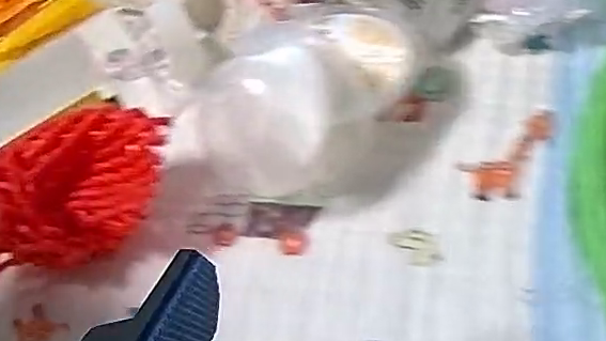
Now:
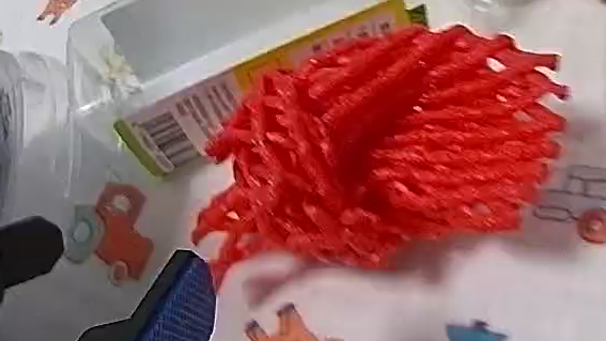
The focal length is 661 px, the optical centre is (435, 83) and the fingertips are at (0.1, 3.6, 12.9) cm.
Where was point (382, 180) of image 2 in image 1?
[71, 209]
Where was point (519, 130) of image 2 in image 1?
[141, 168]
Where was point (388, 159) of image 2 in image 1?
[76, 196]
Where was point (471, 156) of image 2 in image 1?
[117, 187]
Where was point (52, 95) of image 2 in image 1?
out of view
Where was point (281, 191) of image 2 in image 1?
[6, 218]
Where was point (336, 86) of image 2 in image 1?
[39, 150]
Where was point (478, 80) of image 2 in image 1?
[121, 139]
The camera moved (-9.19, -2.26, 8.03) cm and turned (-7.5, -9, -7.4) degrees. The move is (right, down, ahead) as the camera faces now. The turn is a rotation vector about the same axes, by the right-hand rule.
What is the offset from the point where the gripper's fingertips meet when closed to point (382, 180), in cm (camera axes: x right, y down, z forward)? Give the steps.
Match in image 1: (71, 209)
Lens distortion: too large to triangulate
Estimated depth: about 16.2 cm
Right of the camera = (x - centre x) * depth / focal length = (382 - 435) * 16.2 / 661 = -1.3 cm
Down from the camera = (y - centre y) * depth / focal length = (180 - 83) * 16.2 / 661 = 2.4 cm
Offset = (right, down, depth) - fingertips = (-1.3, 2.4, 16.2) - (0.1, 3.6, 12.9) = (-1.4, -1.2, 3.3) cm
Between the fingers? no
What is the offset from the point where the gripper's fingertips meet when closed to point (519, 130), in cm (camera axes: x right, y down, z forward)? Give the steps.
Match in image 1: (141, 168)
Lens distortion: too large to triangulate
Estimated depth: about 15.6 cm
Right of the camera = (x - centre x) * depth / focal length = (519 - 435) * 15.6 / 661 = 2.0 cm
Down from the camera = (y - centre y) * depth / focal length = (130 - 83) * 15.6 / 661 = 1.1 cm
Offset = (right, down, depth) - fingertips = (2.0, 1.1, 15.6) - (0.1, 3.6, 12.9) = (1.9, -2.5, 2.7) cm
Between the fingers? no
